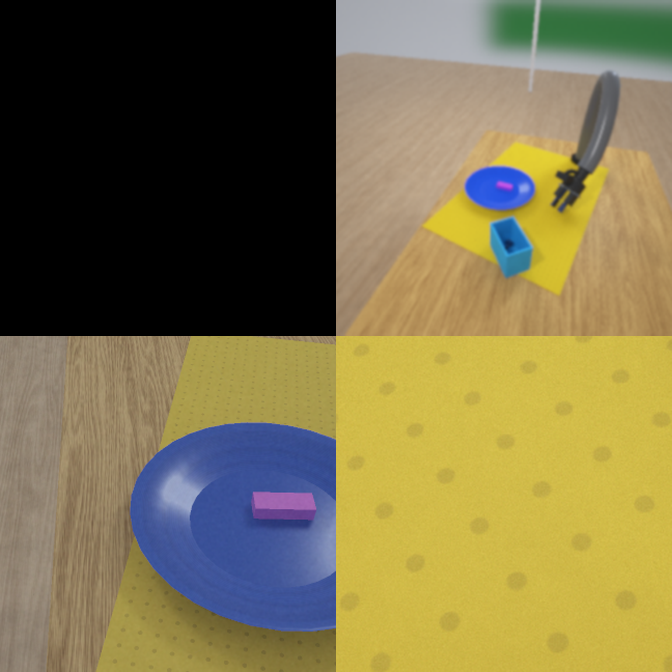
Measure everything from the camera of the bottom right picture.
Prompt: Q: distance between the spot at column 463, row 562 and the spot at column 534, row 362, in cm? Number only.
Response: 4.8

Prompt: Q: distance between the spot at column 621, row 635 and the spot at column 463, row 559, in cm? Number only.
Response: 3.2

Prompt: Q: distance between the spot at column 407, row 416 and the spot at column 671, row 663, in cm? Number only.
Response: 7.3

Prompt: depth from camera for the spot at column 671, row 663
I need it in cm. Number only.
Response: 11.8

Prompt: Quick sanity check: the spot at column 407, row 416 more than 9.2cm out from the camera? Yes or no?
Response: Yes.

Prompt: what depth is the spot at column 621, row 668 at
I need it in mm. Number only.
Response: 119

